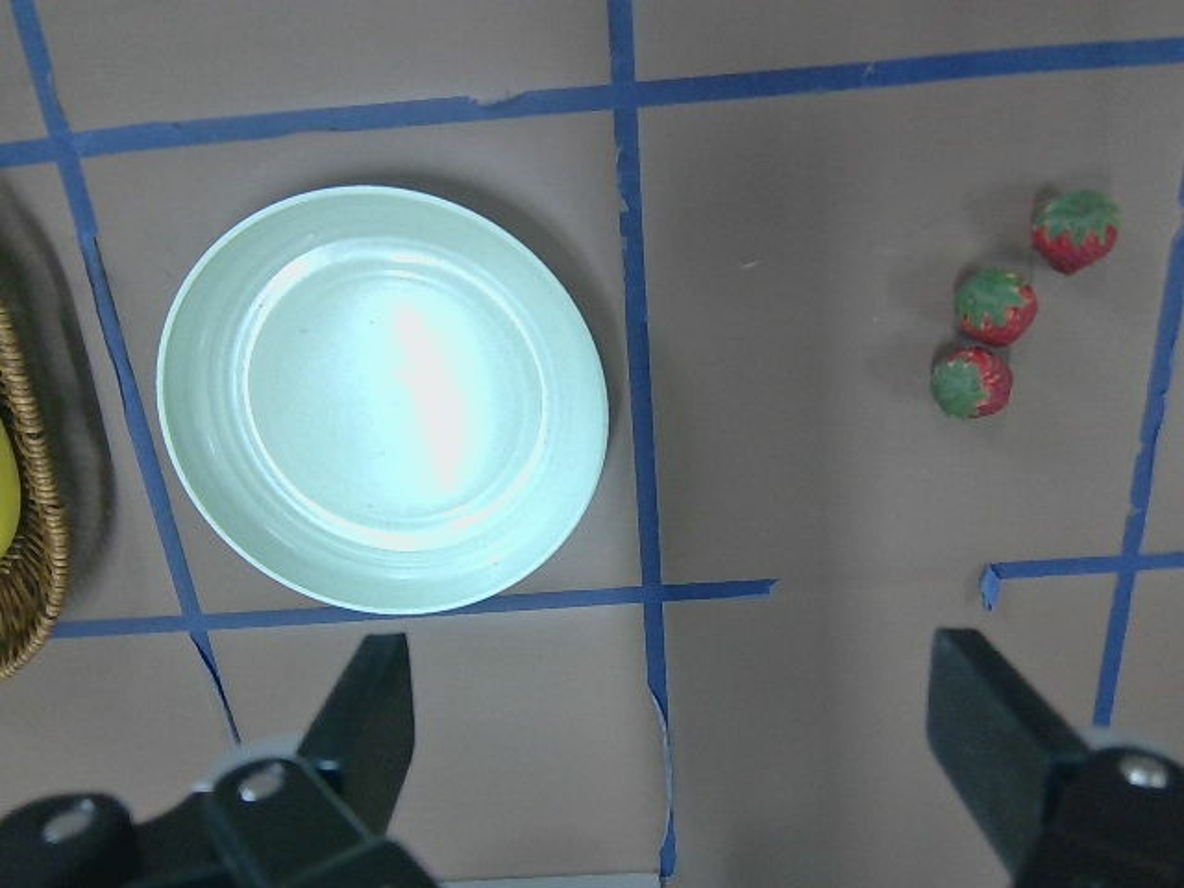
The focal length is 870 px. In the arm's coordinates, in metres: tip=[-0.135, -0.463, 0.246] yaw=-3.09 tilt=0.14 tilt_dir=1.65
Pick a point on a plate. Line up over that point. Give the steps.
Plate: pixel (383, 402)
Spot straight below the gripper: (640, 340)
Error right in the image ≈ -0.118 m
Error up in the image ≈ -0.025 m
Image right, in the arm's axes = (cos(yaw), sin(yaw)) = (cos(-3.09), sin(-3.09)) = (-0.999, -0.052)
Image up, in the arm's axes = (-sin(yaw), cos(yaw)) = (0.052, -0.999)
Move = error right × image right + error up × image up = -0.118 × (-0.999, -0.052) + (-0.025) × (0.052, -0.999) = (0.117, 0.031) m
Goal = tip + move = (-0.135, -0.463) + (0.117, 0.031) = (-0.018, -0.432) m
Length of the move = √(0.117² + 0.031²) = 0.121 m
Already lined up (within 0.02 m)? 0.121 ≥ 0.02, so no
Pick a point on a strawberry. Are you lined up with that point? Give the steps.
Strawberry: pixel (1075, 230)
Spot straight below the gripper: (640, 340)
Error right in the image ≈ 0.174 m
Error up in the image ≈ 0.048 m
Image right, in the arm's axes = (cos(yaw), sin(yaw)) = (cos(-3.09), sin(-3.09)) = (-0.999, -0.052)
Image up, in the arm's axes = (-sin(yaw), cos(yaw)) = (0.052, -0.999)
Move = error right × image right + error up × image up = 0.174 × (-0.999, -0.052) + 0.048 × (0.052, -0.999) = (-0.171, -0.057) m
Goal = tip + move = (-0.135, -0.463) + (-0.171, -0.057) = (-0.306, -0.520) m
Length of the move = √((-0.171)² + (-0.057)²) = 0.180 m
Lined up (within 0.02 m)? 0.180 ≥ 0.02, so no
